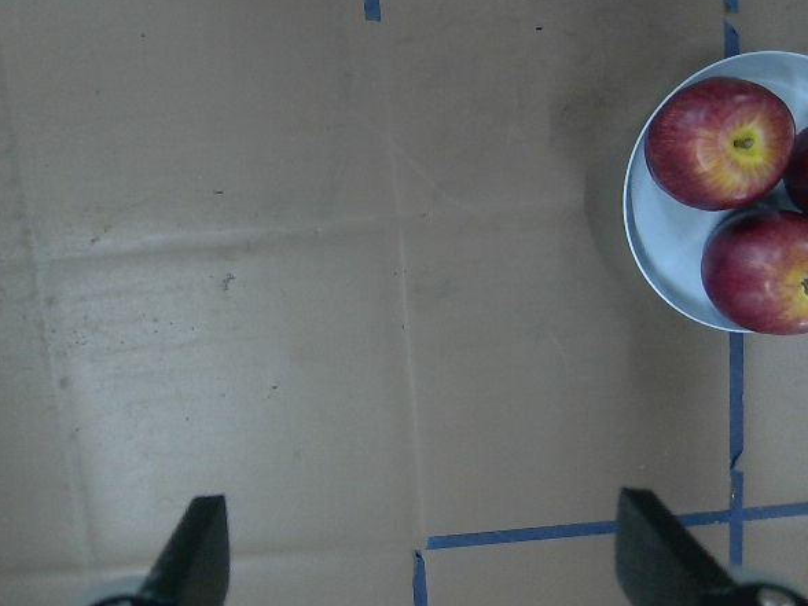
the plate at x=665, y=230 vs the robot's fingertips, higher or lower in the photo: higher
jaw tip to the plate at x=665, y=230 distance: 34.0 cm
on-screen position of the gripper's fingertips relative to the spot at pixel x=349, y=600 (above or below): above
